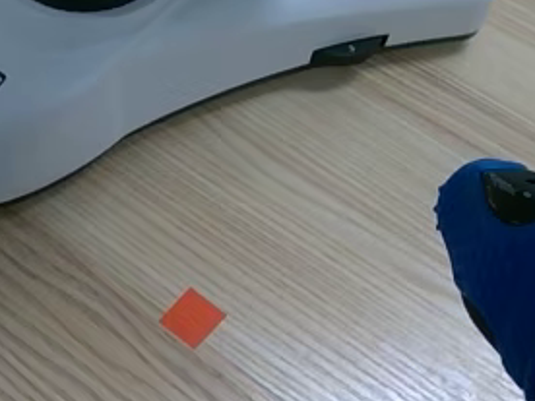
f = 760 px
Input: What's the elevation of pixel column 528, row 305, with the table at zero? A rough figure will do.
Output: Measured up from the table, pixel column 528, row 305 is at 197mm.
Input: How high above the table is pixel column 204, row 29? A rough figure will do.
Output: Measured up from the table, pixel column 204, row 29 is at 58mm.
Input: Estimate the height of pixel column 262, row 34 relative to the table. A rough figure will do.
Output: Pixel column 262, row 34 is 46mm above the table.
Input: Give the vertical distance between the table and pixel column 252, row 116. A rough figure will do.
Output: Measured up from the table, pixel column 252, row 116 is at 0mm.
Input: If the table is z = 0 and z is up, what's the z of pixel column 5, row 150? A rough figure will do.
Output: Pixel column 5, row 150 is 39mm above the table.
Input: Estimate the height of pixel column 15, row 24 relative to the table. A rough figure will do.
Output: Relative to the table, the height of pixel column 15, row 24 is 65mm.
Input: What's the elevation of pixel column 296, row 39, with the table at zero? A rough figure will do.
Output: Pixel column 296, row 39 is 36mm above the table.
